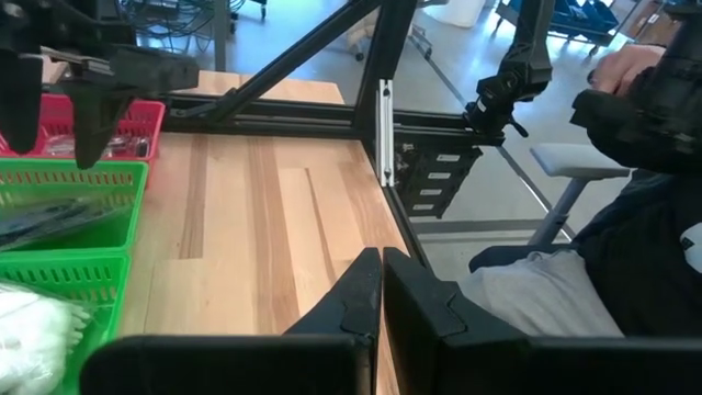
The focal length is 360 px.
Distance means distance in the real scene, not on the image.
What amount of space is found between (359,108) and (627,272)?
1.951 ft

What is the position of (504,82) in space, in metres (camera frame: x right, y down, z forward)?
(0.248, -0.195, 0.582)

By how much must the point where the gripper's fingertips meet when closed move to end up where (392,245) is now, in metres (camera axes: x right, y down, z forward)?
(0.037, 0.035, 0.324)

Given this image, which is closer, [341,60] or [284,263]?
[284,263]

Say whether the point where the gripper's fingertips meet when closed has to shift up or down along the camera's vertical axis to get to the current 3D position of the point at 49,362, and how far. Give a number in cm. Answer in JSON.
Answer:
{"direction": "down", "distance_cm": 9.3}

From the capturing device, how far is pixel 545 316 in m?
0.644

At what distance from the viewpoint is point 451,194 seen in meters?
0.714

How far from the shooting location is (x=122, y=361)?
0.034 meters

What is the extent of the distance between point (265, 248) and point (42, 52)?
242mm

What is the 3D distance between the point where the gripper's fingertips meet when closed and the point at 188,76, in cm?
21.1

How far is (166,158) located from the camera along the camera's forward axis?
1.479 ft

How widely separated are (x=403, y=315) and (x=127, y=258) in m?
0.278

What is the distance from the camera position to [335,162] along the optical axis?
0.523 metres

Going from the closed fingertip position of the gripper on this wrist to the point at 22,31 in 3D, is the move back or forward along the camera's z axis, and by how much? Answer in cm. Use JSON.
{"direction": "forward", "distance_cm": 10.1}

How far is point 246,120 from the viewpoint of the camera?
1.707 ft

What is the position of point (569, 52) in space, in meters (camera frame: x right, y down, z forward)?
(2.919, -2.005, 4.739)

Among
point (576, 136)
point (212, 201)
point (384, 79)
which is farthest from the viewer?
point (576, 136)

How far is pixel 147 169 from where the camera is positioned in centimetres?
35.2

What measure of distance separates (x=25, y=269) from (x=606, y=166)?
3.322 feet

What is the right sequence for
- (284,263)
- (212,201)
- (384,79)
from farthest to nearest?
(384,79) > (212,201) > (284,263)

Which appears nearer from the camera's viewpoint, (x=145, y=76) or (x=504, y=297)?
(x=145, y=76)

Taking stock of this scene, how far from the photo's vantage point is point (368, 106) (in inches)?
21.22

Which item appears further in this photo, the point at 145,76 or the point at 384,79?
the point at 384,79

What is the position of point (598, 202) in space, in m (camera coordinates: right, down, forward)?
(1.522, 0.009, 2.186)

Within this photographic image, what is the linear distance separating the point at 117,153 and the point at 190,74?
9.67 inches

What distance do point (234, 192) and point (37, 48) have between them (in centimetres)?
23.6

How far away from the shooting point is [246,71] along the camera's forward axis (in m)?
2.312
